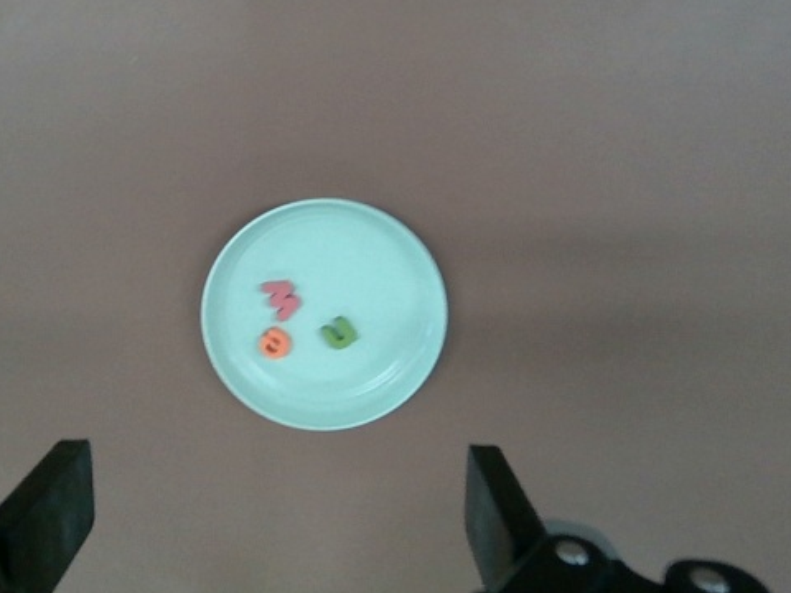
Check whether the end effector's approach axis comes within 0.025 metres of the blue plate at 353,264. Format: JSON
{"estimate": false}
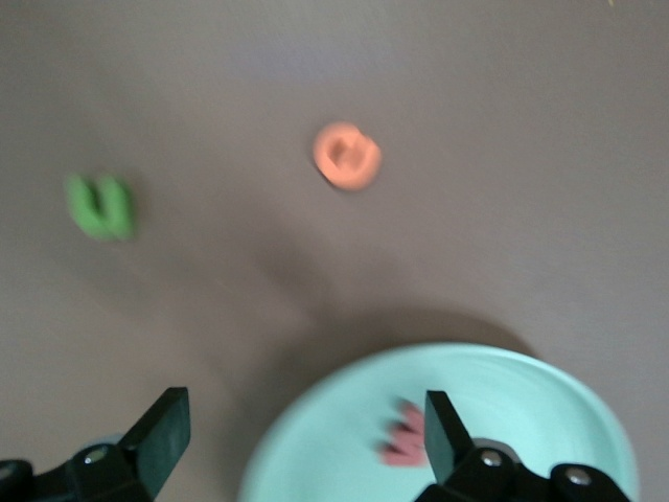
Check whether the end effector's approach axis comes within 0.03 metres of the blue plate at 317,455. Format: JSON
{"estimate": false}
